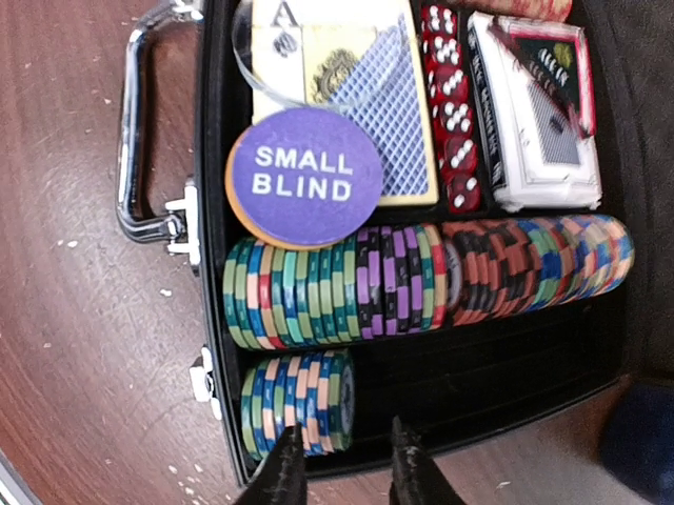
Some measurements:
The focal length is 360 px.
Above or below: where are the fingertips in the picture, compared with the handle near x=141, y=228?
below

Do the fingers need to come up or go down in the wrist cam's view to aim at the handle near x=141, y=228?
up

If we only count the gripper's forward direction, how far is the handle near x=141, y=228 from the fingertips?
roughly 4.8cm

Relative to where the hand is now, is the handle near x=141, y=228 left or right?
left

